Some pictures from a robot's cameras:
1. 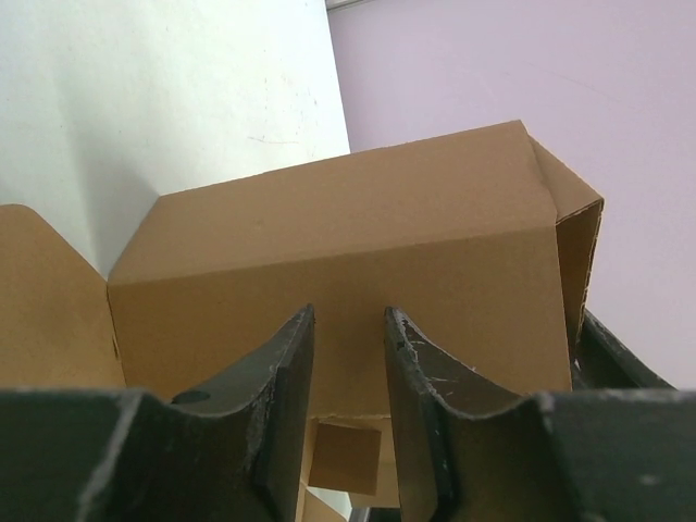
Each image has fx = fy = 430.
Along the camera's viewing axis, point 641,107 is sixty-eight centimetres out.
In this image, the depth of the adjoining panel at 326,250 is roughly sixteen centimetres.
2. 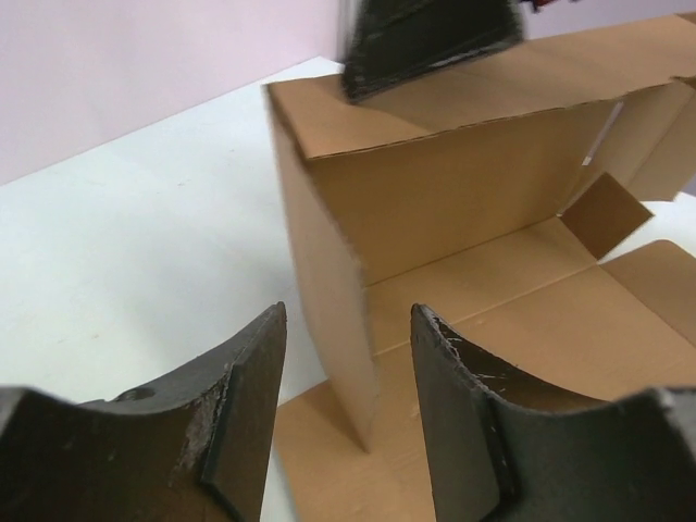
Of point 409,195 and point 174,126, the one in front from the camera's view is point 409,195.
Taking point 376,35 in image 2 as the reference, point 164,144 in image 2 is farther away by thirty-two centimetres.
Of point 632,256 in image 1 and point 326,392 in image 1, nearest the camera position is point 326,392 in image 1.
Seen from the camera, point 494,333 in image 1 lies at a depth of sixteen centimetres.
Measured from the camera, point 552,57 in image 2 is twenty-three centimetres away.
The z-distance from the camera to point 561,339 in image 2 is thirty-two centimetres.
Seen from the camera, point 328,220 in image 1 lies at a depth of eighteen centimetres.
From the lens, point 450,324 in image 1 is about sixteen centimetres away.
